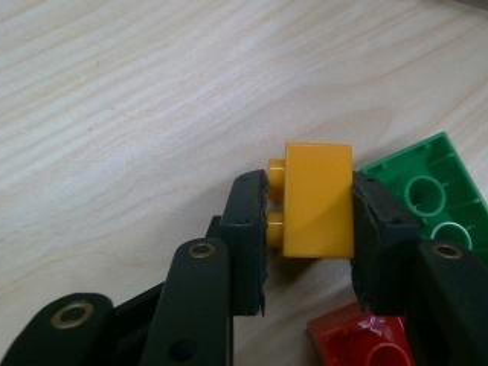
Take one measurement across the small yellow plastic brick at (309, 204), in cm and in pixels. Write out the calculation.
True size ≈ 3.0 cm
Opposite edges: (309, 144), (309, 256)
Apparent size = 256 - 144 = 112 px
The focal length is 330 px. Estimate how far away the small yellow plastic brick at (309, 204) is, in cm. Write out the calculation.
Distance from the camera = focal length * true size / apparent size = 330 * 3.0 / 112 = 8.8 cm
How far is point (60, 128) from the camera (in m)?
0.122
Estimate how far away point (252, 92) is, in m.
0.131
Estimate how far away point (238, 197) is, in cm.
8.4
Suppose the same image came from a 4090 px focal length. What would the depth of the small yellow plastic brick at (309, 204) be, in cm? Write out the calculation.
Distance from the camera = focal length * true size / apparent size = 4090 * 3.0 / 112 = 109.6 cm
